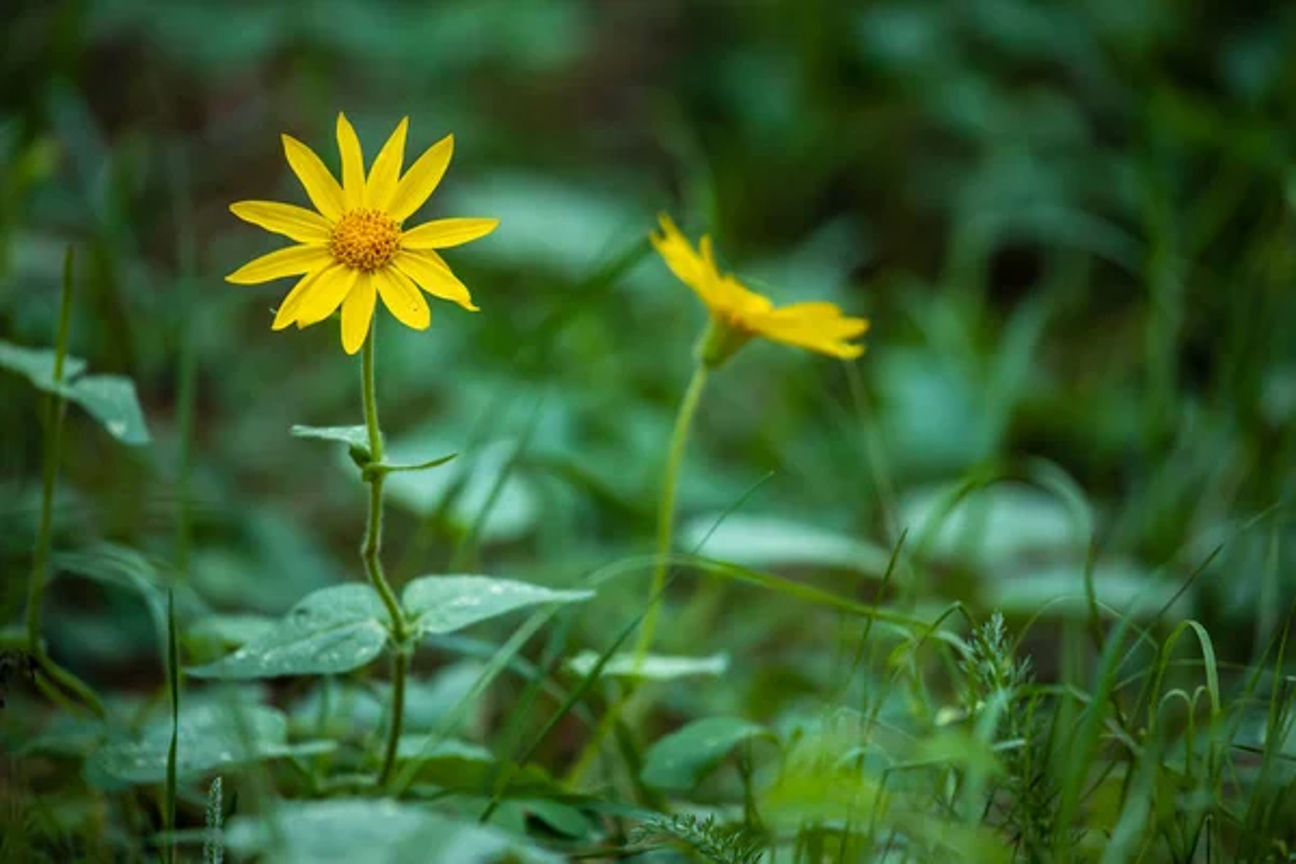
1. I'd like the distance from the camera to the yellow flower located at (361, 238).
About 373 millimeters.
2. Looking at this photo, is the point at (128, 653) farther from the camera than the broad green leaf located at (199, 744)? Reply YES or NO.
YES
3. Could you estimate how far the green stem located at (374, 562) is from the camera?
The camera is 375 millimeters from the green stem located at (374, 562).
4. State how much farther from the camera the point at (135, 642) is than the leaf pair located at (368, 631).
165 millimeters.
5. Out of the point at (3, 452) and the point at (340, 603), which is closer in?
It's the point at (340, 603).
